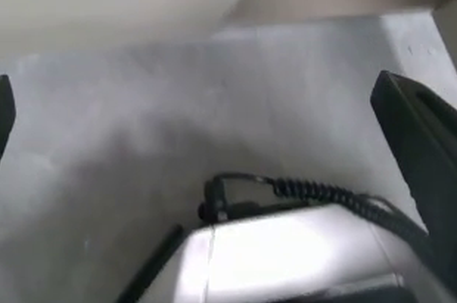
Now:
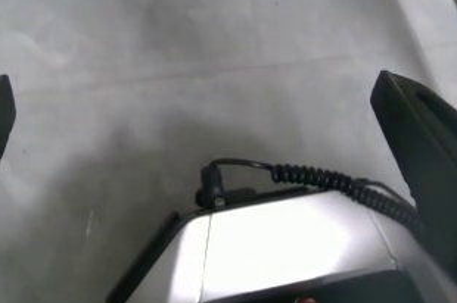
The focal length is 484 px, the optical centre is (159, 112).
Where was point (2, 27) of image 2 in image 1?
[16, 146]
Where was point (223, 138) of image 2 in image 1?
hidden
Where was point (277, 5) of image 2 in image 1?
[296, 116]
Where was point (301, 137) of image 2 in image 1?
hidden
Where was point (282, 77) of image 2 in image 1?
hidden
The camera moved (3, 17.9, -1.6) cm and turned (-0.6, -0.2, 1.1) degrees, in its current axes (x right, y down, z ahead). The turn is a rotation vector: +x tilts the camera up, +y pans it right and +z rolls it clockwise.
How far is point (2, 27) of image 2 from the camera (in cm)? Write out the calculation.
In image 1: (16, 146)
Lens distortion: small
With the camera's turn undone = (16, 146) rotated by (0.6, 0.2, -1.1) degrees = (19, 144)
Shift in y = 144 - 27 = 117 px
Pixels from centre = 144 - 112 = 32 px
Depth = (focal length * move down - pixels from centre * move ahead) / shift = (484 * 17.9 - 32 * (-1.6)) / 117 = (8663.6 - (-51.2)) / 117 = 8714.8 / 117 = 74.5 cm
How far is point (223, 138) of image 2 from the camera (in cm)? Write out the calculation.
In image 1: hidden, so can't triangulate
Depth: about 78.3 cm
